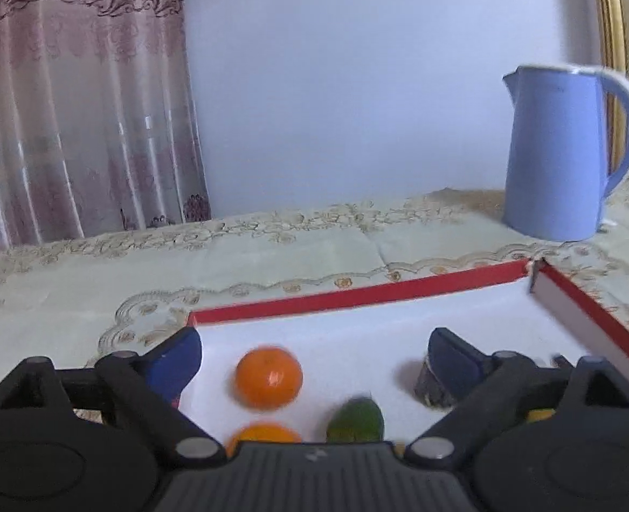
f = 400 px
Estimate depth: the spot at (x=25, y=311). Roughly is fine.
Answer:
386 mm
Please report how much more distance separates the camera from the spot at (x=244, y=65) than from the spot at (x=115, y=305). Roughly is fine.
Answer:
732 mm
Please estimate how far the spot at (x=25, y=311) lies from the spot at (x=244, y=65). Roughly is fine.
Answer:
999 mm
Between the spot at (x=304, y=166) and the spot at (x=312, y=170), how far is it? Roughly is fine.
Answer:
30 mm
Find the real distance, not the image one, between the spot at (x=115, y=305) and the spot at (x=312, y=339). Roughly is fine.
Answer:
227 mm
